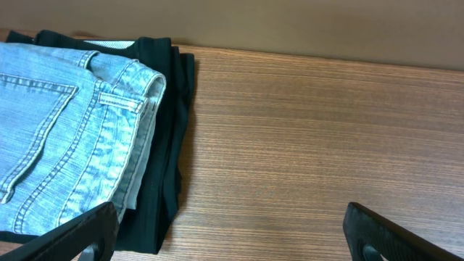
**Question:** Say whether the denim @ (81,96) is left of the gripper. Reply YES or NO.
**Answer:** YES.

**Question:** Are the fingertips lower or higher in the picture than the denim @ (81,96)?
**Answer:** Lower.

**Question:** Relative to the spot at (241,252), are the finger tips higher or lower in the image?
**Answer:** Higher.

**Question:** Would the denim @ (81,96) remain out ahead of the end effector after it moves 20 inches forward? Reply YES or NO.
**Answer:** NO.

